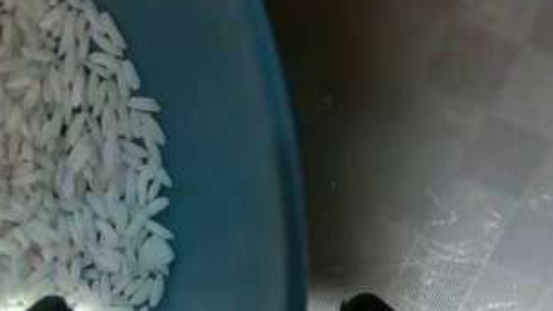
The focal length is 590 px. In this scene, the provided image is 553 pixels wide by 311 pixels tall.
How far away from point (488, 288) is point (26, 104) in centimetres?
8.9

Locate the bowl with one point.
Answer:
(217, 62)

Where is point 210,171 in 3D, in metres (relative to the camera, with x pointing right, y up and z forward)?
(-0.010, -0.002, 0.091)

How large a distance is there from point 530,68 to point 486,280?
0.039m

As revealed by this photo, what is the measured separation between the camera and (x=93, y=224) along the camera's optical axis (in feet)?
0.334

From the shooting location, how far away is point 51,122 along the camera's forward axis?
3.82 inches

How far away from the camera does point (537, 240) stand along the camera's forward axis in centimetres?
11.2

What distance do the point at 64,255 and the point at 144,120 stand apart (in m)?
0.030

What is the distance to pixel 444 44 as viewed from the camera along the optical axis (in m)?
0.103

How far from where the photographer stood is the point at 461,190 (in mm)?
110

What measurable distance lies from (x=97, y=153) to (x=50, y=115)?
0.010 metres

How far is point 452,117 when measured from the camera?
0.106m

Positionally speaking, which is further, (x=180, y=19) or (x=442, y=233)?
(x=442, y=233)

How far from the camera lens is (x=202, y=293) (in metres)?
0.097

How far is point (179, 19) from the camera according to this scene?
86 mm

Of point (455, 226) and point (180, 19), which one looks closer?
point (180, 19)

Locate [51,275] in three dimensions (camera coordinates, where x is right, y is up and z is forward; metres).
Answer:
(-0.041, -0.022, 0.106)
